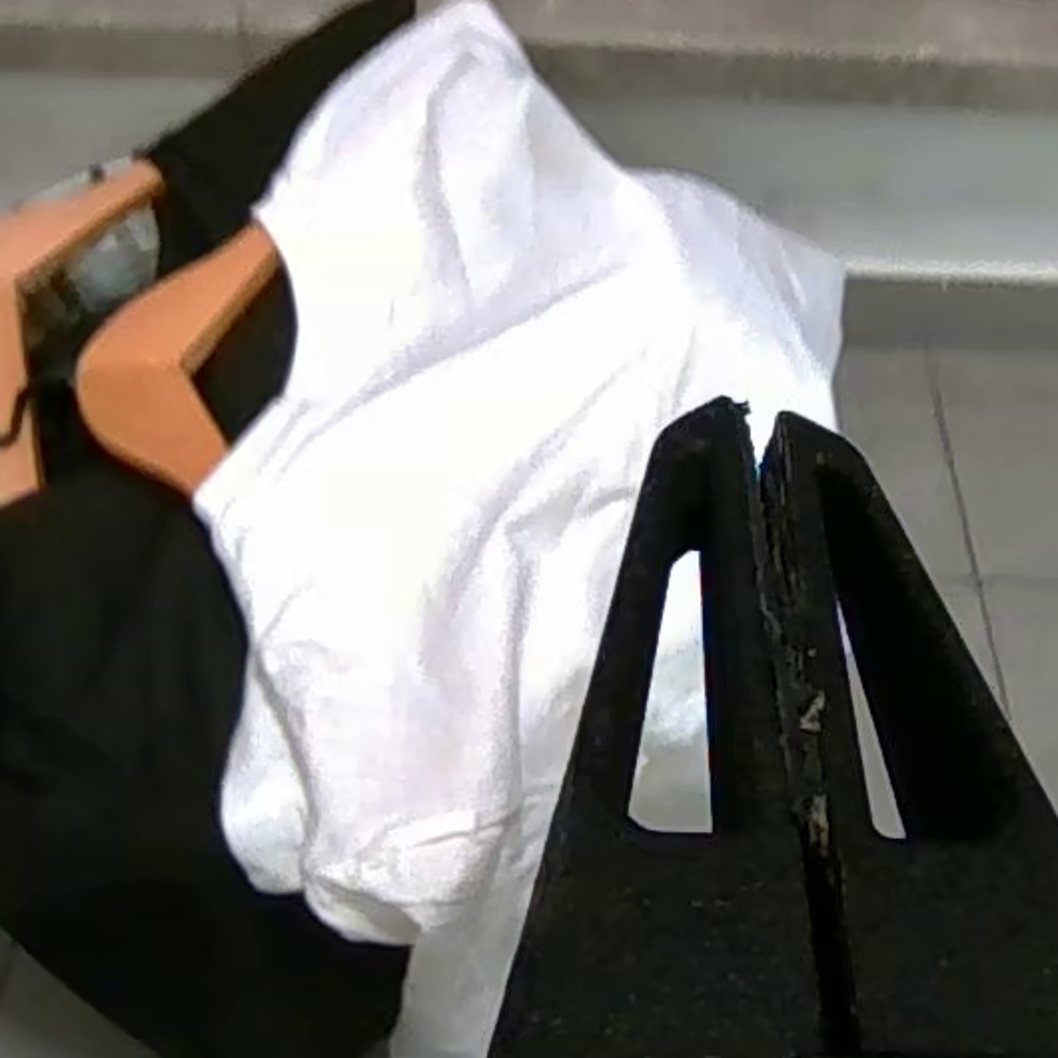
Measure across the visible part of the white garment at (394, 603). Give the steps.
True size ≈ 30.0 cm
Endpoints: (252, 875), (622, 170)
Size in pixels = sqrt((622 - 252)^2 + (875 - 170)^2) = 796 px
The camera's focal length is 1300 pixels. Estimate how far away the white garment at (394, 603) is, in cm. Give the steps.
Distance from the camera = focal length * true size / size in pixels = 1300 * 30.0 / 796 = 49.0 cm
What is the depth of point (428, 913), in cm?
38.5
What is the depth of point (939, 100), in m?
0.865
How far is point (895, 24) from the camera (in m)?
0.860
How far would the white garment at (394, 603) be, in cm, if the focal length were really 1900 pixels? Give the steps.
Distance from the camera = focal length * true size / size in pixels = 1900 * 30.0 / 796 = 71.6 cm
